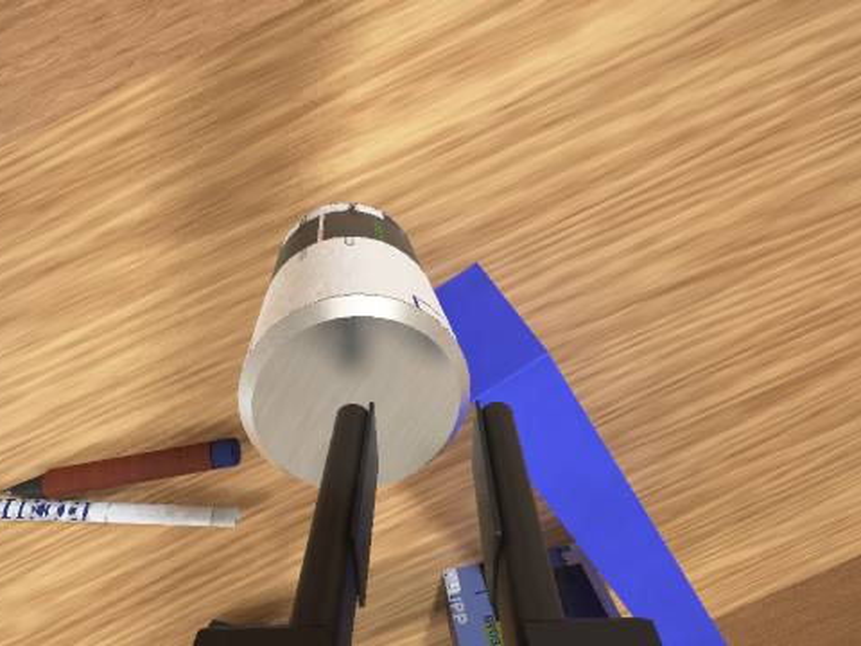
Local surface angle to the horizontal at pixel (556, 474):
0 degrees
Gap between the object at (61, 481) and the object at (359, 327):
8.1cm
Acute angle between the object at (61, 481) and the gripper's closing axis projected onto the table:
5 degrees
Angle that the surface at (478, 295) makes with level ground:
90 degrees
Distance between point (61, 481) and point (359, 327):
22.6cm
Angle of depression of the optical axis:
63 degrees
